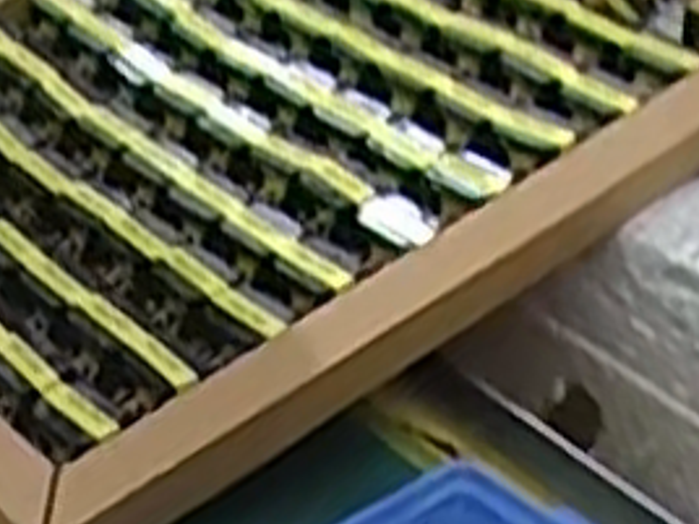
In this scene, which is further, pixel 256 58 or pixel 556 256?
pixel 256 58

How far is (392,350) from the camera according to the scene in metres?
0.55

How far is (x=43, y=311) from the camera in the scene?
0.57 m

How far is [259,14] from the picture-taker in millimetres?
718

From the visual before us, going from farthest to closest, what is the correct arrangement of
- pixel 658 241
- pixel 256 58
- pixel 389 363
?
pixel 256 58, pixel 658 241, pixel 389 363

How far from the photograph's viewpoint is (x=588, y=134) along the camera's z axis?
0.62 m

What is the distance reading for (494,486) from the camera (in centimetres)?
50.8

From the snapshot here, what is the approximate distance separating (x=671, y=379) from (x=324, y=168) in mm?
150

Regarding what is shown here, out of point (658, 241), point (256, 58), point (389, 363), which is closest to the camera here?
point (389, 363)

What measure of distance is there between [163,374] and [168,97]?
173 millimetres

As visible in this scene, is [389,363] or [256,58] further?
[256,58]

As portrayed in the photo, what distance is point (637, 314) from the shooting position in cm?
62.7

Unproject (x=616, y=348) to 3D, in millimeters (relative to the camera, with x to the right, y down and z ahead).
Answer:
(102, 33, 640)

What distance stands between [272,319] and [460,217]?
0.08 m

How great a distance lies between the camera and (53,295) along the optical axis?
0.57m

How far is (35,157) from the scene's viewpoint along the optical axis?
636mm

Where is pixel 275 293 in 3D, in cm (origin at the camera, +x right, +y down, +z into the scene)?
(-2.6, 1.1, 57.1)

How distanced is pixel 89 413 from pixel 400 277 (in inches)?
4.54

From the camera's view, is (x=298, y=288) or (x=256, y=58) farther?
(x=256, y=58)

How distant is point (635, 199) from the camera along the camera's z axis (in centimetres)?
62.1

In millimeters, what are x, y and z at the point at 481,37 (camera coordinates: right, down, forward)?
(53, -90, 680)

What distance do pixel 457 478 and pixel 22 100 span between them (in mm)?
278

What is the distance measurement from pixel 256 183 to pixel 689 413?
0.18 m
